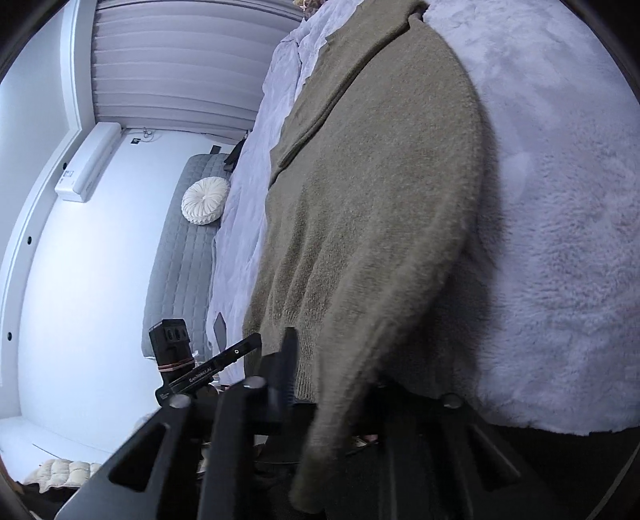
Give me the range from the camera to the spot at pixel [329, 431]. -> approx. 7.5cm
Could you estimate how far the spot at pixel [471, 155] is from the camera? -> approx. 7.6cm
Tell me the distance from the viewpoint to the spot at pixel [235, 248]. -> approx. 78.5cm
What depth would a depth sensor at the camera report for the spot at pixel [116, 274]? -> approx. 138.5cm
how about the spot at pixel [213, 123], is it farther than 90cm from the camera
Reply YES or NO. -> YES
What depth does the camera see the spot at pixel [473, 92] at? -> approx. 7.5cm
